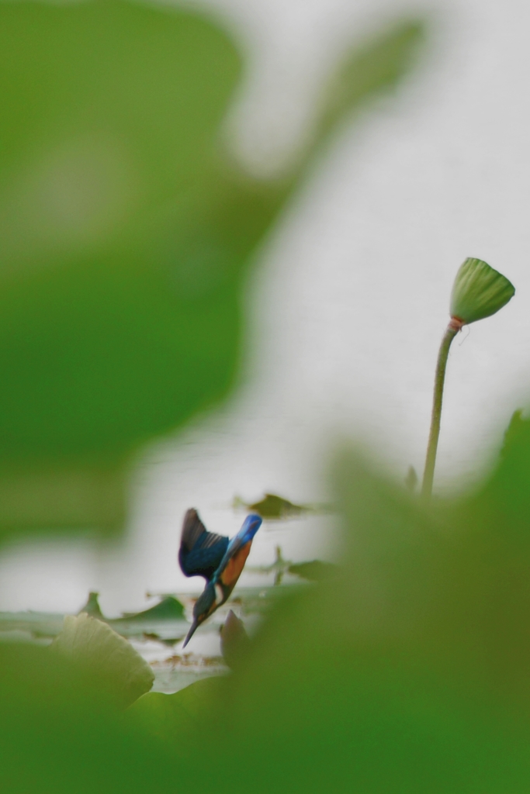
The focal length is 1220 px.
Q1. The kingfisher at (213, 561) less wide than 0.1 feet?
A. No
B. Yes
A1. A

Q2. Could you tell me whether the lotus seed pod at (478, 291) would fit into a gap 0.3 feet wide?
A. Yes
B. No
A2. A

